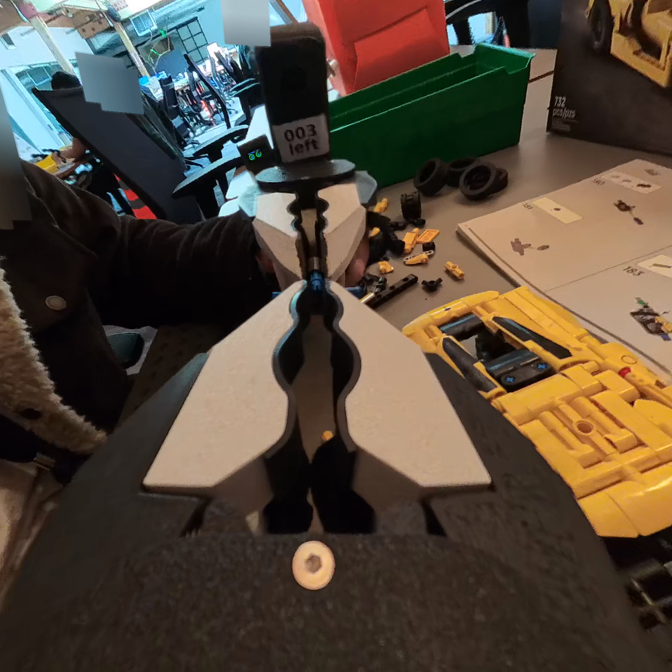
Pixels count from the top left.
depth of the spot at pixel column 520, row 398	0.163 m
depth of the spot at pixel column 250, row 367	0.090 m
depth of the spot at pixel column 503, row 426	0.077 m
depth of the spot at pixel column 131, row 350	0.469 m
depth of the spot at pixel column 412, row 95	0.607 m
